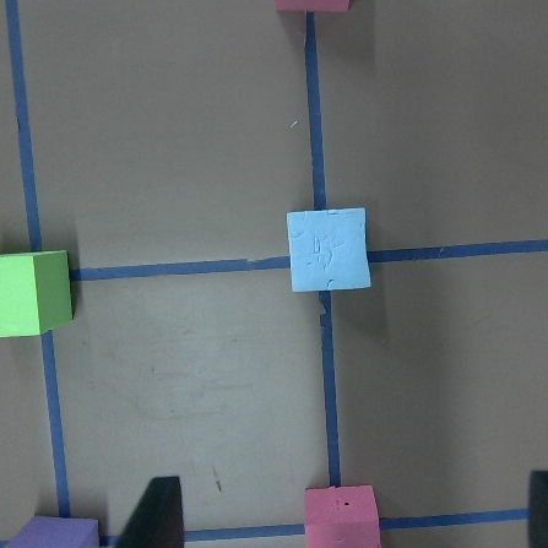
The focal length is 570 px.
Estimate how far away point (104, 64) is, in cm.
46.5
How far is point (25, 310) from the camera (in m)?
0.425
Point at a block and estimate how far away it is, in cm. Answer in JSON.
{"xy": [7, 294], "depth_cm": 42.3}
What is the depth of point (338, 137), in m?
0.473
